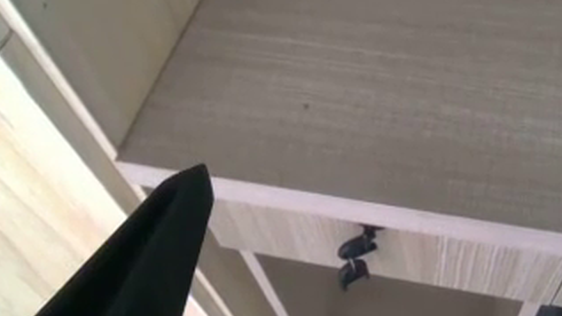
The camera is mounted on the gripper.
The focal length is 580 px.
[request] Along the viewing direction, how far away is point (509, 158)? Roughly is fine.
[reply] 37 cm
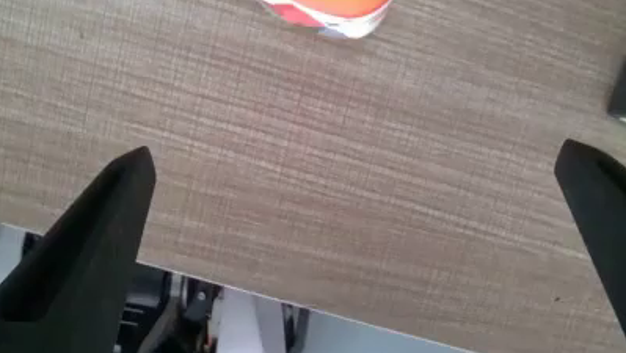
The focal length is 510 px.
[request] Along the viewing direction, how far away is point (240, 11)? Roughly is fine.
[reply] 25 cm
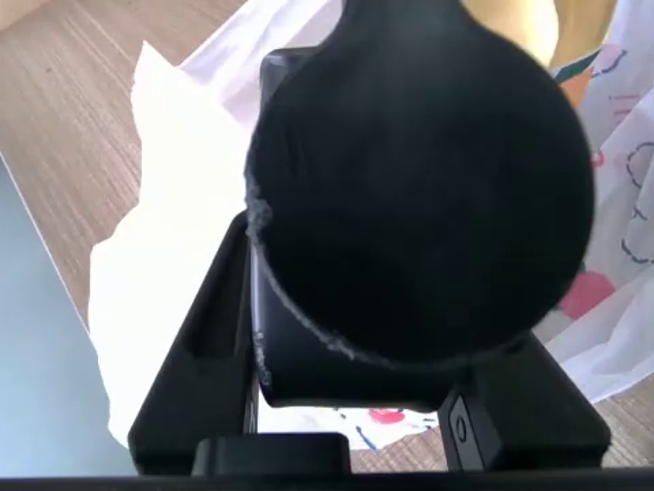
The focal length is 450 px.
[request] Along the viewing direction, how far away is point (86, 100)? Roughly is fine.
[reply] 36 cm
